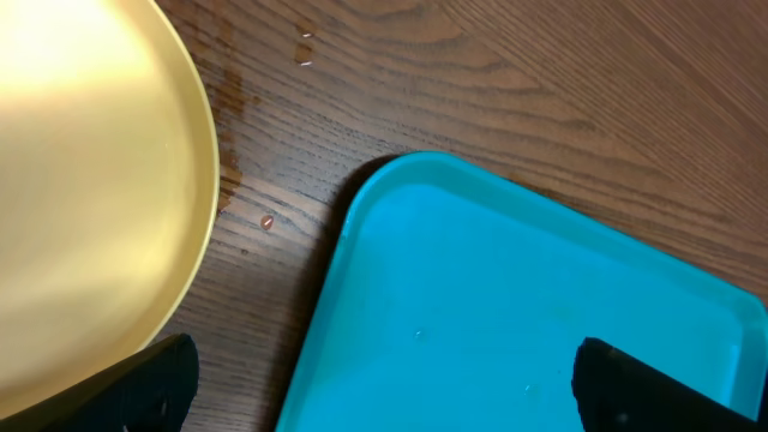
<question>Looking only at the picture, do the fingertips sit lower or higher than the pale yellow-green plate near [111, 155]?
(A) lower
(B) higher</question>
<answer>A</answer>
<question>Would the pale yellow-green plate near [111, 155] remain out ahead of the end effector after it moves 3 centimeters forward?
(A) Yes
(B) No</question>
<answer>A</answer>
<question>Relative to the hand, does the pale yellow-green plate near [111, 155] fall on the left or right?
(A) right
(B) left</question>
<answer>B</answer>
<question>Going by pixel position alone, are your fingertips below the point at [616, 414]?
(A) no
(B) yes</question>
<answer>A</answer>
